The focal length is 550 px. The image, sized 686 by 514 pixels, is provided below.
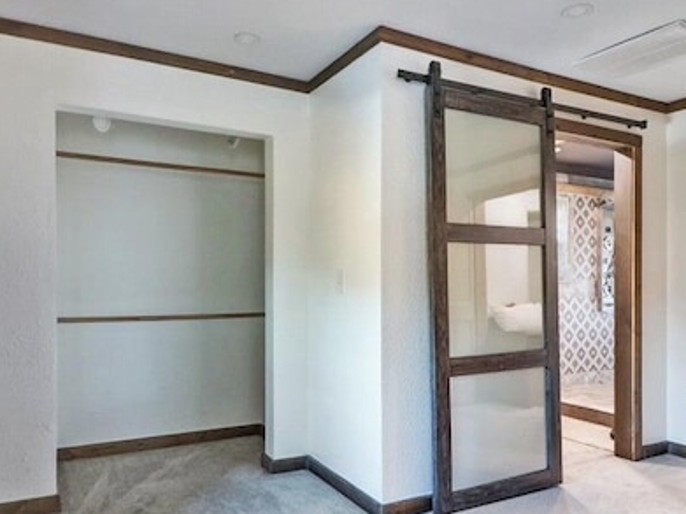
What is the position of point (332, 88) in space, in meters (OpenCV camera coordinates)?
(-0.07, -0.98, 3.30)

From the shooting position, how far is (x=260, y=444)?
400cm

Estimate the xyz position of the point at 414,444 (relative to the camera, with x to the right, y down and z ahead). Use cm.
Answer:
(37, 99, 285)

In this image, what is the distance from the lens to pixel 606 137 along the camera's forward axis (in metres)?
3.78

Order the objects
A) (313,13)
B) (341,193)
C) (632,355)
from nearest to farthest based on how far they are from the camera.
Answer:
(313,13), (341,193), (632,355)

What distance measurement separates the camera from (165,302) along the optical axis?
4.02 metres

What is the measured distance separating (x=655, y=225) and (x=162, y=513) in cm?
370

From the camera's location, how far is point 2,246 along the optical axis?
8.52 feet

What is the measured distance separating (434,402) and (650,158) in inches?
98.0

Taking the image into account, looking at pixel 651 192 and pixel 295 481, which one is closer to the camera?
pixel 295 481

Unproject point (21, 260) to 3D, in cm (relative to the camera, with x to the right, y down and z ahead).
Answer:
(-160, 2, 263)

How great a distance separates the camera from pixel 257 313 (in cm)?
437

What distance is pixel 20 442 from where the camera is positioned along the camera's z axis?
258 centimetres

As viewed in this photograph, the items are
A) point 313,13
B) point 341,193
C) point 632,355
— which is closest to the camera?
point 313,13

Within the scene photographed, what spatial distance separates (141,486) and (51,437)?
661 mm

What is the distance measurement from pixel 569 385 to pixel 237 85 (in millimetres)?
4525

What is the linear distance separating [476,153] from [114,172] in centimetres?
246

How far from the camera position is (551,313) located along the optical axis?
3.31m

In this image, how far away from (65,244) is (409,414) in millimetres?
2568

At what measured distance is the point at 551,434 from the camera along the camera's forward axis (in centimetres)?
326

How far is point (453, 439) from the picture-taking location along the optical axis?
2.93 meters

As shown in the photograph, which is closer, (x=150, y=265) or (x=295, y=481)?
(x=295, y=481)

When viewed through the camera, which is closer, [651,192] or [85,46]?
[85,46]
